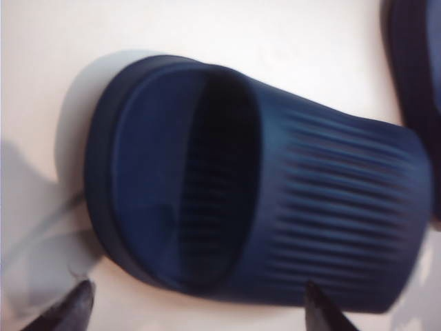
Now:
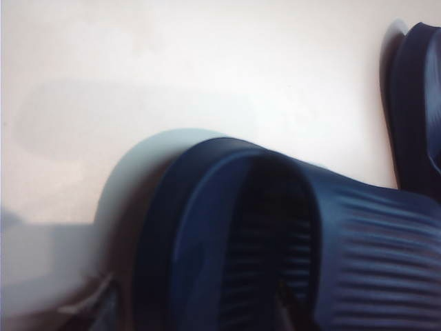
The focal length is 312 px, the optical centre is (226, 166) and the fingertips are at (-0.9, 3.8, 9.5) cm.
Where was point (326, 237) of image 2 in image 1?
[268, 154]
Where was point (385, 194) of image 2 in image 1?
[351, 122]
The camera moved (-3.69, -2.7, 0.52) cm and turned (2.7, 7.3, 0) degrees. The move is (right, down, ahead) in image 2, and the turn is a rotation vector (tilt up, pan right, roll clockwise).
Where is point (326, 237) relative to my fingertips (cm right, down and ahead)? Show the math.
In image 1: (268, 154)
Lens distortion: small
With the camera's turn undone = (268, 154) rotated by (-2.7, -7.3, 0) degrees = (228, 169)
Shift in x = 228 - 326 = -98 px
Pixels from centre = 228 - 226 = 2 px
Depth = (focal length * move right - pixels from centre * move ahead) / shift = (312 * (-3.69) - 2 * 0.52) / (-98) = (-1151.28 - 1.04) / (-98) = -1152.32 / (-98) = 11.8 cm
Right of the camera = (x - centre x) * depth / focal length = (326 - 226) * 11.8 / 312 = 3.8 cm
Down from the camera = (y - centre y) * depth / focal length = (237 - 166) * 11.8 / 312 = 2.7 cm
Offset = (right, down, depth) - fingertips = (3.8, 2.7, 11.8) - (-0.9, 3.8, 9.5) = (4.7, -1.1, 2.3) cm
Between the fingers? no
